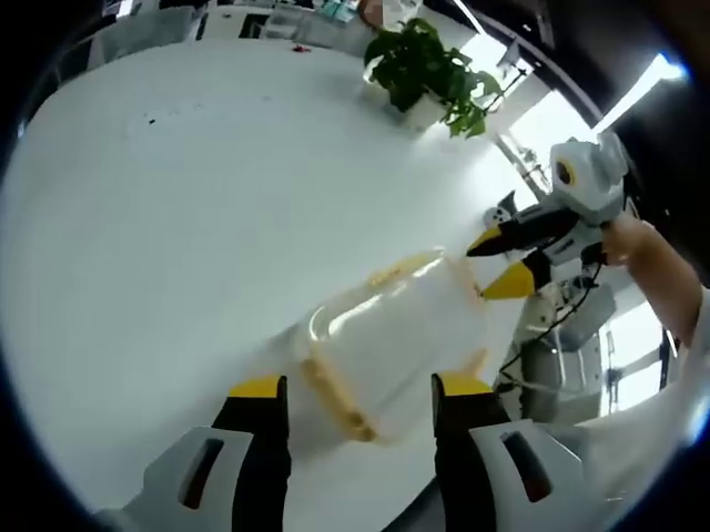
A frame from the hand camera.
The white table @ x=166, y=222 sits 16.6 centimetres from the camera.
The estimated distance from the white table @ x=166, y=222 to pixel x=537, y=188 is 355.7 centimetres.
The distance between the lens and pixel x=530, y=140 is 348.7 centimetres.
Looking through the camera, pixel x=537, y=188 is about 239.9 centimetres away.
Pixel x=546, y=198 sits 19.9 centimetres from the camera.
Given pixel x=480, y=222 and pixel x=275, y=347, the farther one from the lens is pixel x=480, y=222.
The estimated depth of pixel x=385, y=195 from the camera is 34.1 centimetres.
